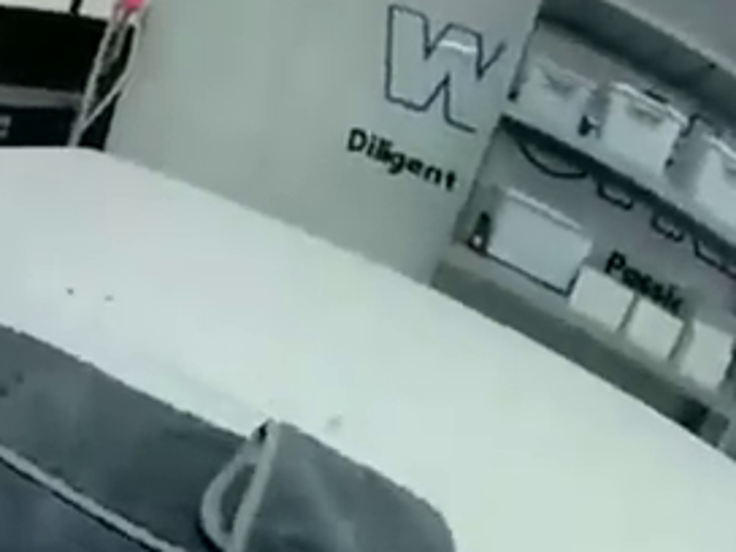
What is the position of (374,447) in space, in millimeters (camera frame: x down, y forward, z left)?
(117, 384, -7)

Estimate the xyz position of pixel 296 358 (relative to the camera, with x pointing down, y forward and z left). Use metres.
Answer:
(0.068, 0.470, 0.059)

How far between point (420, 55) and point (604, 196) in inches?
40.69

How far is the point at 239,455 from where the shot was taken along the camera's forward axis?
28.2cm

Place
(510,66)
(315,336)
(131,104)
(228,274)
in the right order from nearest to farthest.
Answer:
(315,336) → (228,274) → (510,66) → (131,104)

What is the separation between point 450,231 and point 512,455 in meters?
1.597

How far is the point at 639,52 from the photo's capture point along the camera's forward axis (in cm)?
215.1

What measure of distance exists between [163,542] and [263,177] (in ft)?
8.464

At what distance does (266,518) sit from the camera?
22.2 centimetres

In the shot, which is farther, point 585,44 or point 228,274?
point 585,44

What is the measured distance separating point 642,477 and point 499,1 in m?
2.413

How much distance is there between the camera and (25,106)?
2.128 meters

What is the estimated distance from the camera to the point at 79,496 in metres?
0.212

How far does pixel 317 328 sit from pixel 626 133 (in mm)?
1709

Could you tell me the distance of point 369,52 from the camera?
2.570 meters

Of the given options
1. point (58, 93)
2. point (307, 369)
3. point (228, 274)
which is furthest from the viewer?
point (58, 93)

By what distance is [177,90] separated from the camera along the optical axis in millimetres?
2585

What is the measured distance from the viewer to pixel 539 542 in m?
0.355

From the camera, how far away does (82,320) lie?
1.233 feet

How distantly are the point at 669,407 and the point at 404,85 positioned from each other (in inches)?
74.30

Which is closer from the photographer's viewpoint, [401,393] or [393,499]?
[393,499]

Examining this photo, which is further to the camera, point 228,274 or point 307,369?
point 228,274

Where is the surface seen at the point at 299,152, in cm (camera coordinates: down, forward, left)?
(-58.5, 267.1, 30.6)
